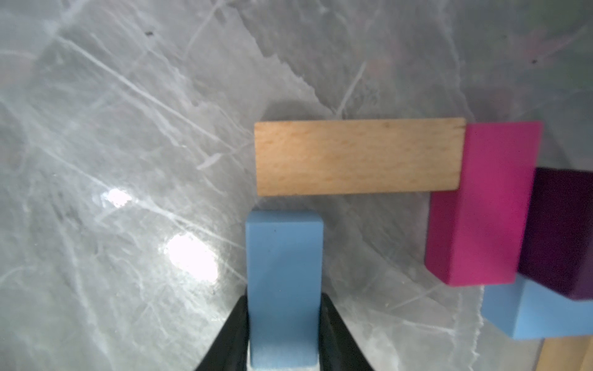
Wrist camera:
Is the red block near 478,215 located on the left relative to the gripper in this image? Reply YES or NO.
NO
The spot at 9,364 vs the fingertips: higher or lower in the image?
lower
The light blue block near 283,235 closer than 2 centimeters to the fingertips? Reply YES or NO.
NO
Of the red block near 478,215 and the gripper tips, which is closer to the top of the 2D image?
the red block near 478,215
